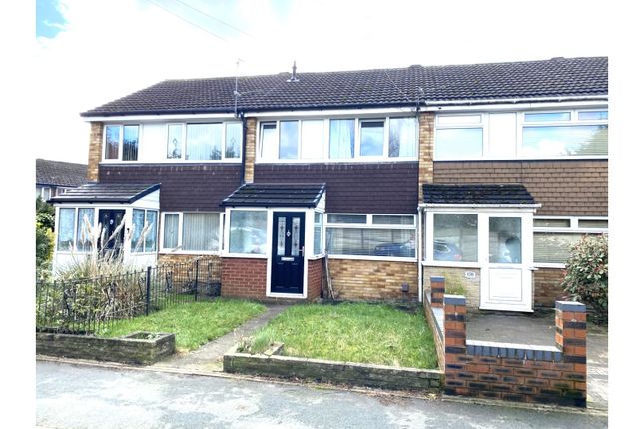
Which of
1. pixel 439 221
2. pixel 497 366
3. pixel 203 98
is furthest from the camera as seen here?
pixel 203 98

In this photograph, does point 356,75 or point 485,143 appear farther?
point 356,75

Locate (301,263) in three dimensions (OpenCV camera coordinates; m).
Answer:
(-0.52, 1.22, 9.45)

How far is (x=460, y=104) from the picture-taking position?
9648 mm

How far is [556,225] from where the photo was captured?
9219mm

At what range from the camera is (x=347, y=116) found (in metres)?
10.6

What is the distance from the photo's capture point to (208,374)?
4648 mm

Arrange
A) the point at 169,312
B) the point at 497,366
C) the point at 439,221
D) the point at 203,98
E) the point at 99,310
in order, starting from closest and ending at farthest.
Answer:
the point at 497,366, the point at 99,310, the point at 169,312, the point at 439,221, the point at 203,98

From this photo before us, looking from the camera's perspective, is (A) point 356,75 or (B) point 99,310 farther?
(A) point 356,75

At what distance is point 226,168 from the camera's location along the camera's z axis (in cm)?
1118

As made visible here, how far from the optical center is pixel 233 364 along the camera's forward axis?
4.69m

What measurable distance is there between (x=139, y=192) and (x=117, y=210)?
76cm

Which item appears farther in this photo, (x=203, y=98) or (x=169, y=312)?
(x=203, y=98)

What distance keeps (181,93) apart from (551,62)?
40.1 ft

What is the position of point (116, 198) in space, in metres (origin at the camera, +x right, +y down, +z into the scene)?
(-5.63, -0.45, 10.44)

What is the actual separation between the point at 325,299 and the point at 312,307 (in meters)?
1.42

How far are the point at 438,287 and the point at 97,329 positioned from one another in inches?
221

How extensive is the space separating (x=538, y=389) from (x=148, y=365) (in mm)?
4636

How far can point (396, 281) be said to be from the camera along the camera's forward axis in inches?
385

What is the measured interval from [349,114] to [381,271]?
4.35 metres

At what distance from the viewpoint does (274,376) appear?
4.57 metres

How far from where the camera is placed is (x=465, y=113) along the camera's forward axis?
9.81m

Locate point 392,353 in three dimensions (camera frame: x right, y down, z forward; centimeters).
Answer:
(97, 191, 521)
